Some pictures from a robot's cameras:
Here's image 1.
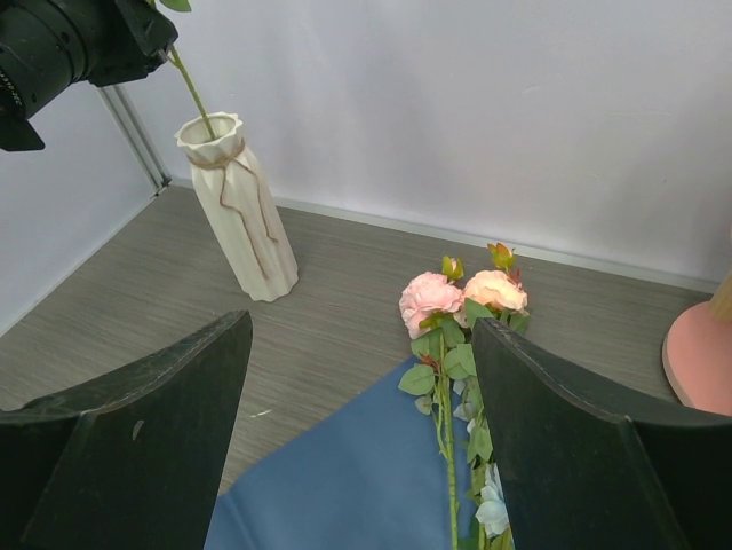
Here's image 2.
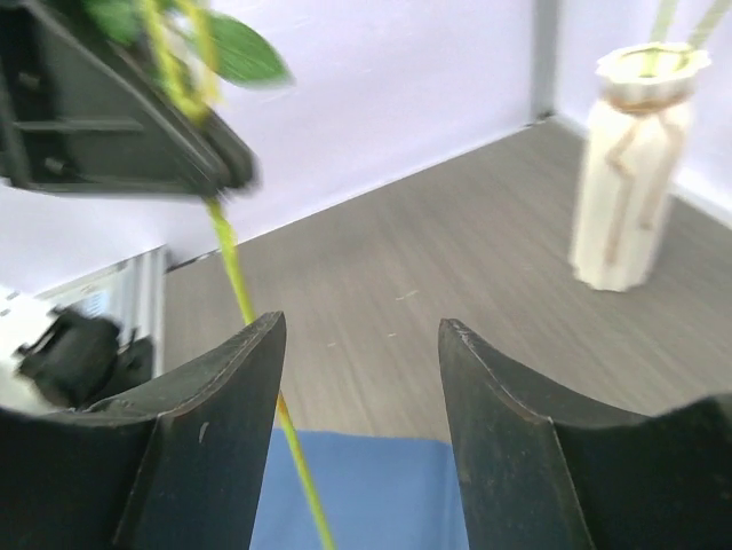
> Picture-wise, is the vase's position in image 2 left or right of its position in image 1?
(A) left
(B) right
B
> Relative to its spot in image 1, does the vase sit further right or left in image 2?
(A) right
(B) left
A
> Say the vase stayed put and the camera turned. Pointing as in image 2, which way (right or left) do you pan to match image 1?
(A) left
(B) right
B
